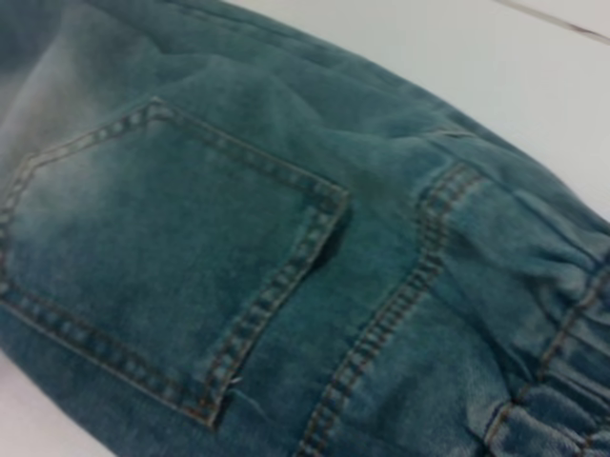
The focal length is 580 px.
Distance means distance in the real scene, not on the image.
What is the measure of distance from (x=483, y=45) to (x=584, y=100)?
0.197ft

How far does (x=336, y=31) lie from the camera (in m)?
0.331

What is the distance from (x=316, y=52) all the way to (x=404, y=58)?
4.8 centimetres

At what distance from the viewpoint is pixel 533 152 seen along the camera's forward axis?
0.916 ft

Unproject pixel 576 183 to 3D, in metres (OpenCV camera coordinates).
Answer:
(0.122, -0.022, 0.269)

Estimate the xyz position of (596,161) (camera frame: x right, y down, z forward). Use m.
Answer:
(0.133, -0.032, 0.273)

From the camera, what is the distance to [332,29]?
1.089 ft

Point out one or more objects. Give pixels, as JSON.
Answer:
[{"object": "pocket", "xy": [171, 257]}]

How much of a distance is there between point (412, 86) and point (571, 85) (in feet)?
0.261

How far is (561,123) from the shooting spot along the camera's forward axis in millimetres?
285

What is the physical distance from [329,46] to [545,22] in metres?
0.118

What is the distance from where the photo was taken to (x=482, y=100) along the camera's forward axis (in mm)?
296

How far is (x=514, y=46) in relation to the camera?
310 millimetres

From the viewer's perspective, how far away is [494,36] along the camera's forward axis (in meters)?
0.315

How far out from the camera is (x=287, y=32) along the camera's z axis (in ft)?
1.075
